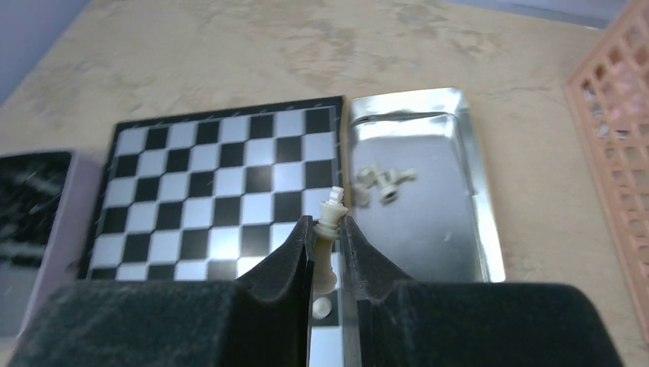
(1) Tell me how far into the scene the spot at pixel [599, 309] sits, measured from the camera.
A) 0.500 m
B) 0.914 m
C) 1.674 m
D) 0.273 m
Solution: D
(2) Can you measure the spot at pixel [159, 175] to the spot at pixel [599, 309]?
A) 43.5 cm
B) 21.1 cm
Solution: A
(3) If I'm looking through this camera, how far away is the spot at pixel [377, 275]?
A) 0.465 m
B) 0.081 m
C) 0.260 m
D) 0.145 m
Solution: B
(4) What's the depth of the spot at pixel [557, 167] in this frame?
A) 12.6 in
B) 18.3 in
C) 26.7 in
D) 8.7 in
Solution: A
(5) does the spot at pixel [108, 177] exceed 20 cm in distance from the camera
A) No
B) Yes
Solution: B
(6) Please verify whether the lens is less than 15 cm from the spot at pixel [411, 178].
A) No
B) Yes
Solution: A
